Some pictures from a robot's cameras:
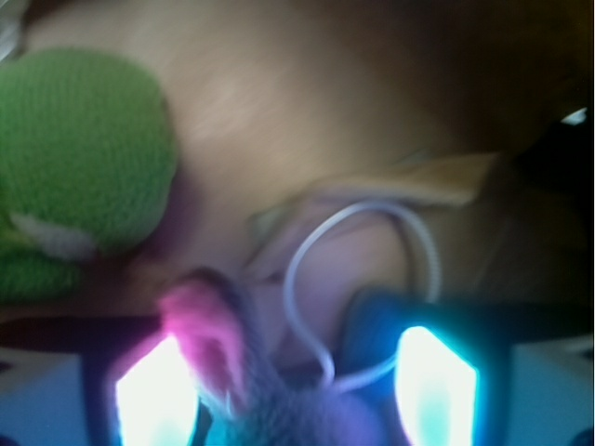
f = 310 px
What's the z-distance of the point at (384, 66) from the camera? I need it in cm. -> Its depth is about 7.0 centimetres.
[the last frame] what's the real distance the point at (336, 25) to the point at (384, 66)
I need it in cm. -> It comes to 1.4 centimetres.
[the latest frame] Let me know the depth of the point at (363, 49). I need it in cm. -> Approximately 6.9 centimetres.
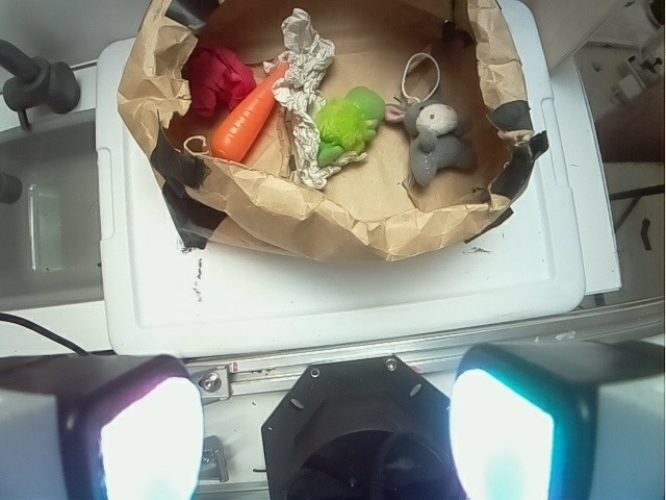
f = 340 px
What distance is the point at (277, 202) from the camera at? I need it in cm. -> The depth is 18.4 centimetres.
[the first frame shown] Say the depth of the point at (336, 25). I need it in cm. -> I'd estimate 6.7 centimetres.
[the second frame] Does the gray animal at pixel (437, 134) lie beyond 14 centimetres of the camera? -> Yes
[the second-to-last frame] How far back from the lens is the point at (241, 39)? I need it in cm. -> I'd estimate 6.5 centimetres.
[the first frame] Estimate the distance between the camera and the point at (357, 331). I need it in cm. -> The camera is 7.8 centimetres from the point at (357, 331).
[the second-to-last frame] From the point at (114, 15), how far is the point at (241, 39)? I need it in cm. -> Estimated: 2.8 centimetres.
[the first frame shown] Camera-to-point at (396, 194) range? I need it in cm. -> 7.2 centimetres or so.
